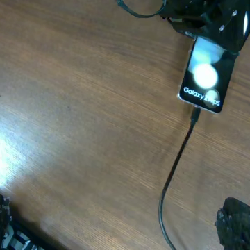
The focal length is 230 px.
the charger at pixel 195,117 along-axis offset from fingertips:
231 mm
the phone at pixel 205,78 along-axis distance ahead of gripper:
248 mm
the charger at pixel 195,117 left/right from fingers:
right by 114 mm
